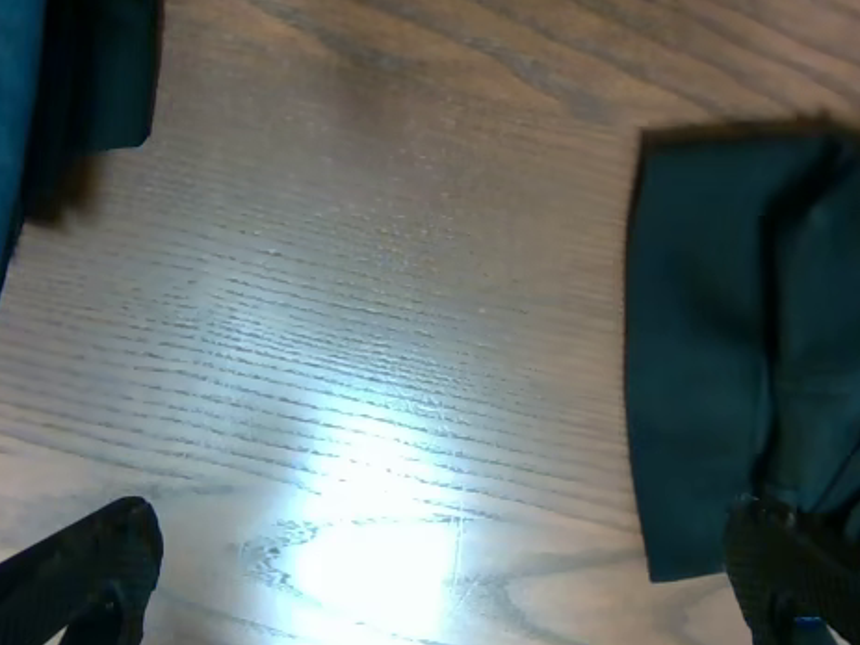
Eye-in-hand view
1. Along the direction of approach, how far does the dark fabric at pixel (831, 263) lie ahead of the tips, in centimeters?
16.9 centimeters
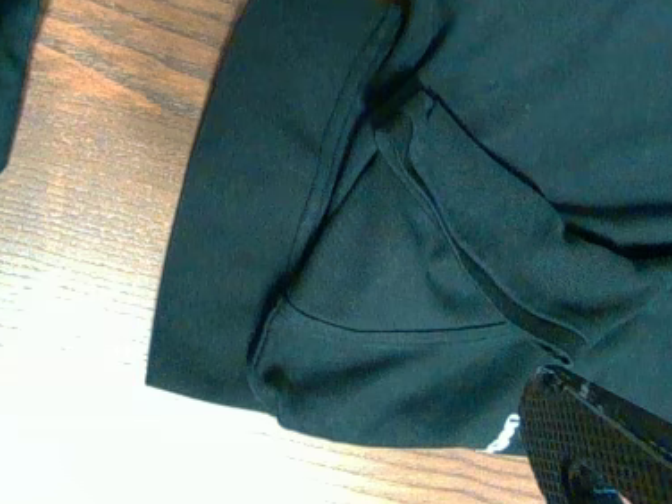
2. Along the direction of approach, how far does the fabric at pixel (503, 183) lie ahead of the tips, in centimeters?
20.2 centimeters
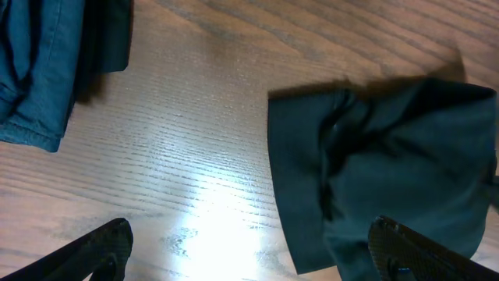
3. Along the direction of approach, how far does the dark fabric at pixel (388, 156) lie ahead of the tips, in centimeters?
12.1 centimeters
